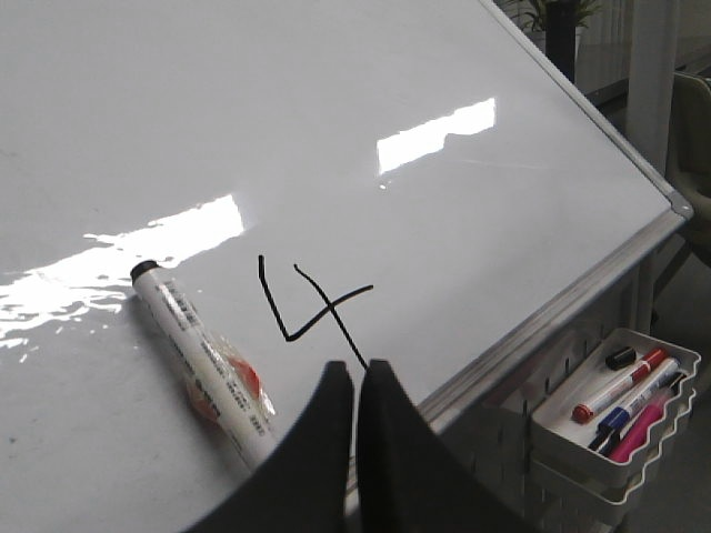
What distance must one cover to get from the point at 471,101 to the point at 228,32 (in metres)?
0.21

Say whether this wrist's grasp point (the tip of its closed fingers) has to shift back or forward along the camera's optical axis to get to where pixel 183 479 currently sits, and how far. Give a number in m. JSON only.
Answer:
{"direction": "forward", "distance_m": 0.111}

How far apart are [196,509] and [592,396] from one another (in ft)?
1.41

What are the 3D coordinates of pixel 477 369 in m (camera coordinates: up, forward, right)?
(-0.073, 0.321, 0.071)

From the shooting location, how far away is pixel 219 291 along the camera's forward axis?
10.92 inches

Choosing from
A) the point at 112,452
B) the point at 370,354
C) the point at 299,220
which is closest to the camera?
the point at 112,452

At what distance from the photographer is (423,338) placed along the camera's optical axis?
316 mm

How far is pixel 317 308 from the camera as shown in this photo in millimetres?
297

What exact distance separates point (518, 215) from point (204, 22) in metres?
0.26

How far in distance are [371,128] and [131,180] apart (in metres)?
0.17

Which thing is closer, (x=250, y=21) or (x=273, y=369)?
(x=273, y=369)

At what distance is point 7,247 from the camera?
0.24m

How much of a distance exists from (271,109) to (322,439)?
1.003 ft

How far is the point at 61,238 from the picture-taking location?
0.26 metres

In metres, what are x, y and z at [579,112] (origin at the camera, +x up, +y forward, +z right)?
(0.130, 0.545, 0.221)

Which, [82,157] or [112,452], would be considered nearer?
[112,452]

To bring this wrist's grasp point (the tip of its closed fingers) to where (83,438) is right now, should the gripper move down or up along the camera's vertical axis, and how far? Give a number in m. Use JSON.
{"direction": "down", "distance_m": 0.044}

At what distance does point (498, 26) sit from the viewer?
0.57 metres

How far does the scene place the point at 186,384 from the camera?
24.7cm

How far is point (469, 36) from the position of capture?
0.53m

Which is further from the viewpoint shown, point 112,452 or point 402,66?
point 402,66

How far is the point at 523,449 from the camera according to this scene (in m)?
0.50

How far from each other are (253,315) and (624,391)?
42.8cm

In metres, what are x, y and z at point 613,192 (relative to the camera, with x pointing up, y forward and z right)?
(0.046, 0.494, 0.231)

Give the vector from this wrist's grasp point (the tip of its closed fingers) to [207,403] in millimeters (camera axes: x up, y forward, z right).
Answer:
(-34, 116, -62)

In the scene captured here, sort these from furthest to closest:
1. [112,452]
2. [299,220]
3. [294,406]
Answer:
[299,220]
[294,406]
[112,452]

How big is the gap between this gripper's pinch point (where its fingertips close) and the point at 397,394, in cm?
2.2
